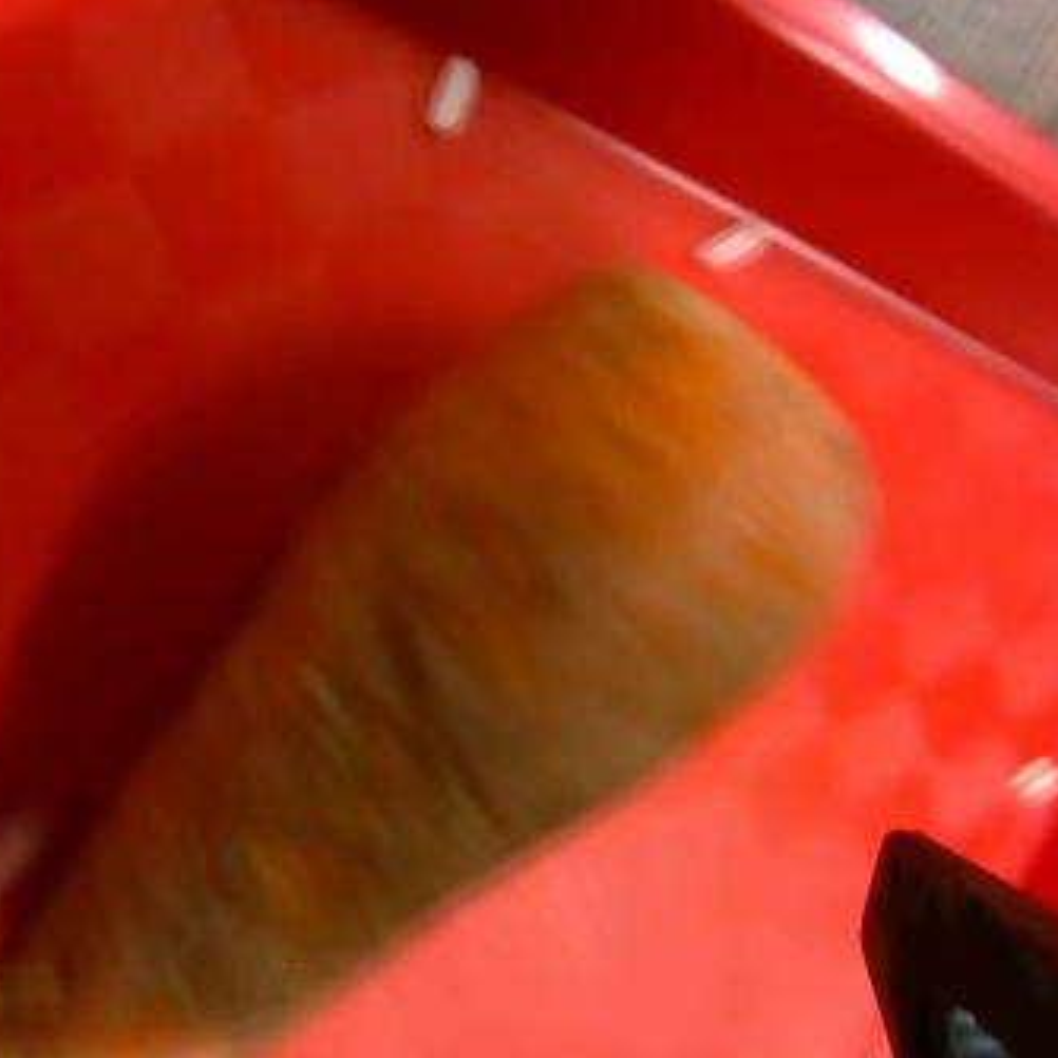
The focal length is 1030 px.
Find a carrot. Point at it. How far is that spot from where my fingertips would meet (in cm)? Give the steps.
Where the fingertips would meet: pixel (398, 883), depth ≈ 9.5 cm
Carrot: pixel (559, 574), depth ≈ 6.9 cm
Forward = object depth - fingertip depth = 6.9 - 9.5 = -2.6 cm
Right of the fingertips ≈ 1.1 cm
Down from the fingertips ≈ -3.0 cm
Distance = √(forward² + right² + down²) = √((-2.6)² + 1.1² + (-3.0)²) = 4.1 cm
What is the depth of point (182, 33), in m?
0.085
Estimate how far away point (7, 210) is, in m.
0.086
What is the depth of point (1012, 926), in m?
0.074
